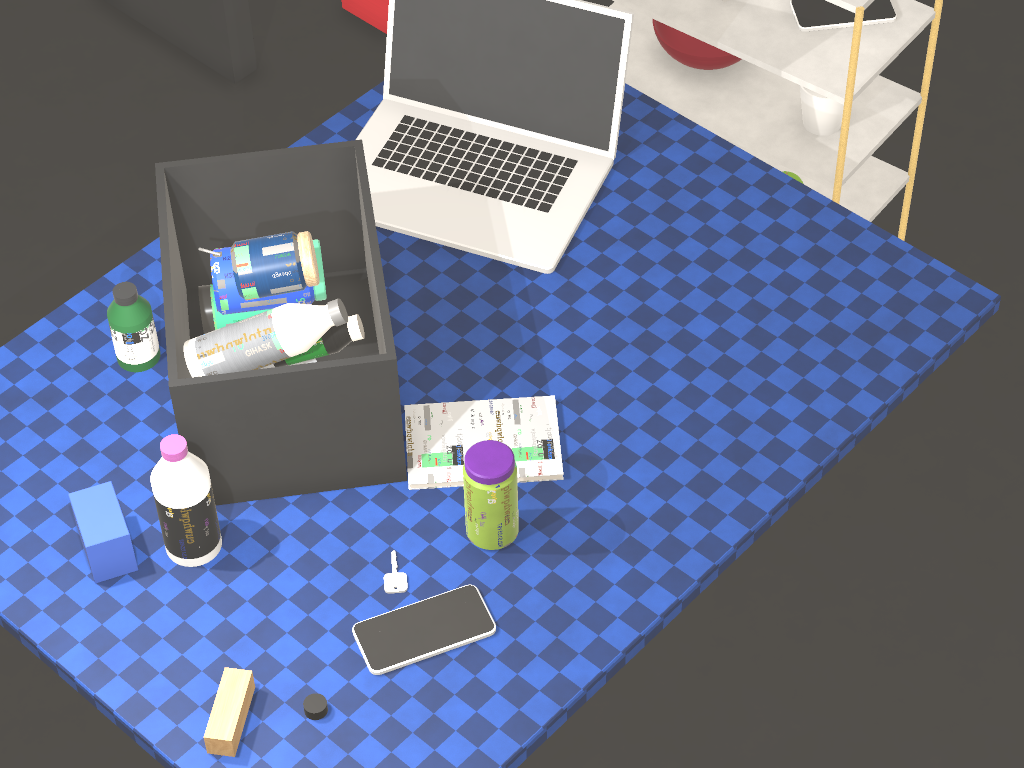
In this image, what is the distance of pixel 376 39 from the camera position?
14.228 ft

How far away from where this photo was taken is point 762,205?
2970 millimetres

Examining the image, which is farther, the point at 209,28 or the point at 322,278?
the point at 209,28

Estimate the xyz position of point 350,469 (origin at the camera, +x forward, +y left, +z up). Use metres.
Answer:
(2.626, 0.194, -0.103)

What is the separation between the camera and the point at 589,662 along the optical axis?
247.6 centimetres

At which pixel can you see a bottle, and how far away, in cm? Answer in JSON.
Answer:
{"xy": [185, 504], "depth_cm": 249.1}

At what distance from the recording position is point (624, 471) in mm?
2662

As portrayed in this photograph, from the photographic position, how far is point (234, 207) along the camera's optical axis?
278.4 centimetres

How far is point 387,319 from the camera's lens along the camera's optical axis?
8.320 feet

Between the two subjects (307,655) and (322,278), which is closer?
(307,655)

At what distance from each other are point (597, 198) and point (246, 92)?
143.7cm

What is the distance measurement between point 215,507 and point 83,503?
0.508ft

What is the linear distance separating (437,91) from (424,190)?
0.17 m

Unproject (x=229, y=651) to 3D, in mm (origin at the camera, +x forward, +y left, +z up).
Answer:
(2495, 323, -306)

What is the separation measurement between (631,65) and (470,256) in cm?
70.0

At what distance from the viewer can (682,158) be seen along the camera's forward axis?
303.5 centimetres

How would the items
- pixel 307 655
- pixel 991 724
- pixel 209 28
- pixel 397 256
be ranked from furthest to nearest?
pixel 209 28 → pixel 991 724 → pixel 397 256 → pixel 307 655

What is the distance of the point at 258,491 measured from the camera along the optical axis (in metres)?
2.63

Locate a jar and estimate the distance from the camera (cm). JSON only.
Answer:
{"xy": [274, 265], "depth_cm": 263.2}
